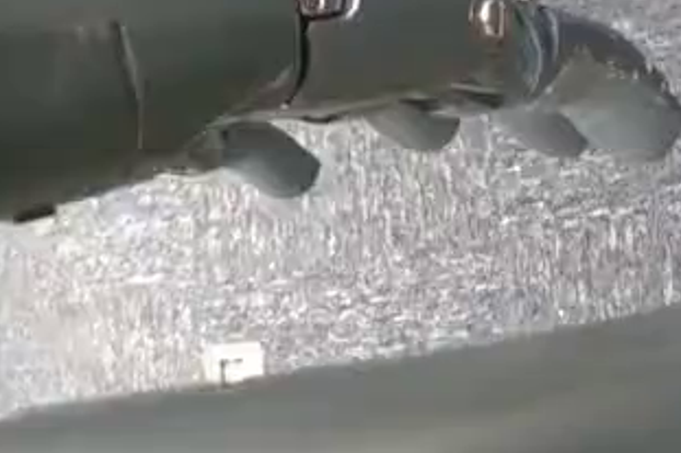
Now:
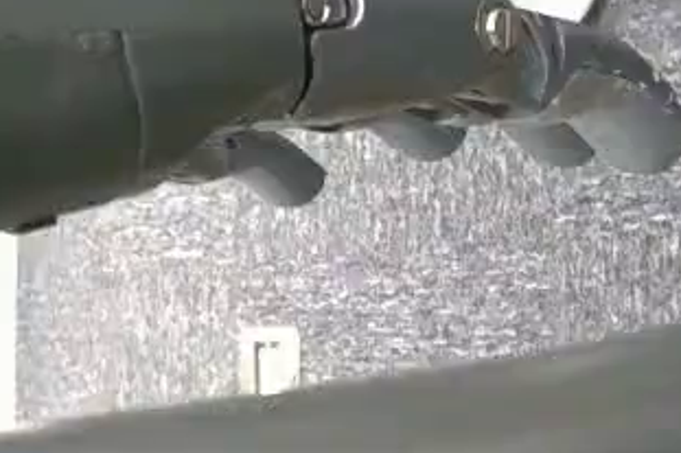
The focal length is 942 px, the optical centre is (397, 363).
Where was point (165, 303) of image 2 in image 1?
[130, 328]
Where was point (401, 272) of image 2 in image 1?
[357, 282]
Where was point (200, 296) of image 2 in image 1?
[164, 319]
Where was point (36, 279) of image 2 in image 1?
[1, 314]
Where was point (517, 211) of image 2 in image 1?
[464, 215]
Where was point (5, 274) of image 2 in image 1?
out of view
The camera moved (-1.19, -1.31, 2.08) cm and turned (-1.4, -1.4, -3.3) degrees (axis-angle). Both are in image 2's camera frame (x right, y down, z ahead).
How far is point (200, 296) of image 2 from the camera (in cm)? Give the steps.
In image 1: (164, 319)
Lens distortion: small
With the camera's turn undone = (164, 319) rotated by (1.4, 1.4, 3.3) degrees = (191, 284)
Shift in y = 284 - 296 = -12 px
Pixels from centre = 284 - 363 = -79 px
Depth = (focal length * move down - pixels from centre * move ahead) / shift = (942 * (-1.31) - (-79) * 2.08) / (-12) = (-1234.02 - (-164.32)) / (-12) = -1069.7 / (-12) = 89.1 cm
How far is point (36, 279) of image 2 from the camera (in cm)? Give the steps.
In image 1: (1, 314)
Lens distortion: small
With the camera's turn undone = (1, 314) rotated by (1.4, 1.4, 3.3) degrees = (31, 270)
Shift in y = 270 - 279 = -9 px, too small to triangulate
Depth by eye ≈ 111.8 cm
